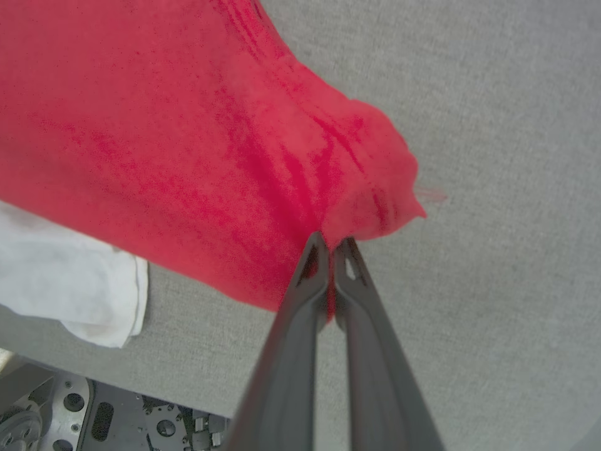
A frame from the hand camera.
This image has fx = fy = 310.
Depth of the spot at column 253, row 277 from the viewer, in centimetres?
17 cm.
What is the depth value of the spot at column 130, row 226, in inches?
Estimated at 7 in.
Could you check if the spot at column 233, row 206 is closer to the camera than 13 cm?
No
